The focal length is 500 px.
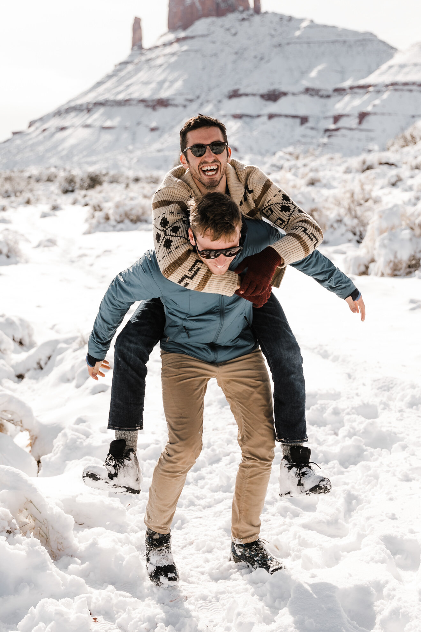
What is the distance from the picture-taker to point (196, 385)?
2.13m

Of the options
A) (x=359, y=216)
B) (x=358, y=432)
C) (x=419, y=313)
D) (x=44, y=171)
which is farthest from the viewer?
(x=44, y=171)

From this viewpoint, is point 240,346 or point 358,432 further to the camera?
point 358,432

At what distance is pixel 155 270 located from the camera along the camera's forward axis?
80.7 inches

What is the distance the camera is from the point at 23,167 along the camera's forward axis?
57.1 m

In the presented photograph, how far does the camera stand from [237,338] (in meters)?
2.23

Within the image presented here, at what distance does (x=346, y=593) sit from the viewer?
203 cm

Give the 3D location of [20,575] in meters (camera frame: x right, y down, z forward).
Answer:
(-0.72, 0.99, 1.92)

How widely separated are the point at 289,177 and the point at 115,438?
13.2m

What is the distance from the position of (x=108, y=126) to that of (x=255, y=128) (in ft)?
77.7

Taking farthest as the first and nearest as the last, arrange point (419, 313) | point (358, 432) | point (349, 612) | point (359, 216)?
point (359, 216)
point (419, 313)
point (358, 432)
point (349, 612)

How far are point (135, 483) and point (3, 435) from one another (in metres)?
1.27

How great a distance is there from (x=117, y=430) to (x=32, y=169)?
46557 mm

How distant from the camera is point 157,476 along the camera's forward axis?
2.16 metres

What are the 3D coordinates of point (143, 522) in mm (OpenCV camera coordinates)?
(-350, 1078, 2629)

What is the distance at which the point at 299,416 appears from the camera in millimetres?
2163

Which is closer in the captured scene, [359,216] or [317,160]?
[359,216]

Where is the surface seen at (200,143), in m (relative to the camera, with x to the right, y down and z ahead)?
(-0.04, -0.75, 2.14)

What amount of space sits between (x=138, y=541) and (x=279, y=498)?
0.81m

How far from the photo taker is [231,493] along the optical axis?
285cm

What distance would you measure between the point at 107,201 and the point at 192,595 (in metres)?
14.2

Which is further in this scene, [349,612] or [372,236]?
[372,236]

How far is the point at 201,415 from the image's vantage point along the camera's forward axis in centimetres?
217
